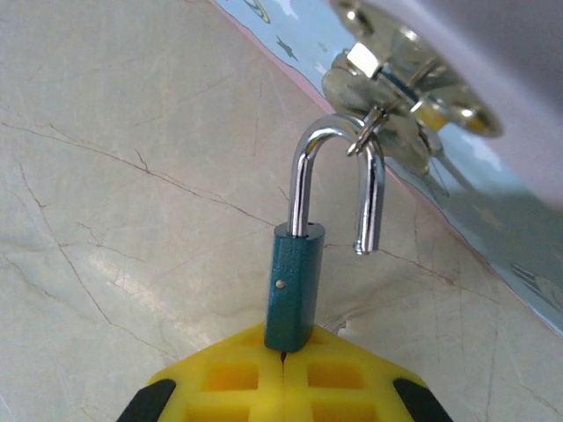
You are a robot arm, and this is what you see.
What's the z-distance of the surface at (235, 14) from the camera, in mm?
Along the camera's viewing axis, the surface at (235, 14) is 96 mm out.

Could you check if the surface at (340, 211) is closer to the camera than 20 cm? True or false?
true

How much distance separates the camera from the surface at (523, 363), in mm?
The estimated depth of the surface at (523, 363) from the camera is 95 mm.

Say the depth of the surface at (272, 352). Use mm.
The surface at (272, 352) lies at roughly 74 mm from the camera.

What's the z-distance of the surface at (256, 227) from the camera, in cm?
Measured from the camera, the surface at (256, 227) is 10.4 cm away.

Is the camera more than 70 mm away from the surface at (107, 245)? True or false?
true

